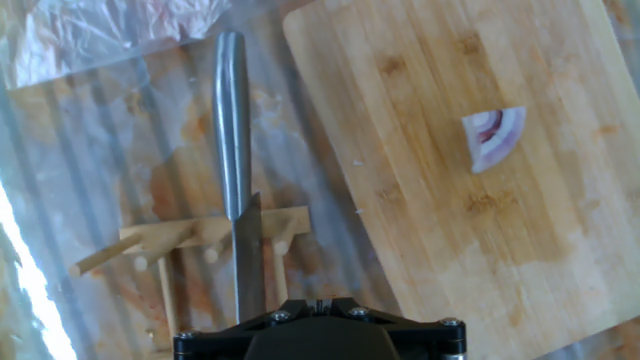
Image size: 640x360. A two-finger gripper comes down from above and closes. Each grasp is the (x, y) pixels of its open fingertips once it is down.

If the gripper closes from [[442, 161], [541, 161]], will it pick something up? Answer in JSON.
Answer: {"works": false, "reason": "slips"}

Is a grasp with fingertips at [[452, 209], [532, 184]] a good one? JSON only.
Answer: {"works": false, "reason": "misses"}

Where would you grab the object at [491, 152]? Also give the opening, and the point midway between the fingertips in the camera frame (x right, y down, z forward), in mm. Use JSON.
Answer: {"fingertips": [[494, 96], [495, 183]], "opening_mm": 68, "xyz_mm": [133, -36, 353]}

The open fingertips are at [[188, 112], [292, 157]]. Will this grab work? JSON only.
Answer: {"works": true}

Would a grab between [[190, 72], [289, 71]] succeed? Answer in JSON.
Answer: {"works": false, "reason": "off_balance"}

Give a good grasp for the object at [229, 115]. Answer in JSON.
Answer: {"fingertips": [[213, 187], [271, 186]]}

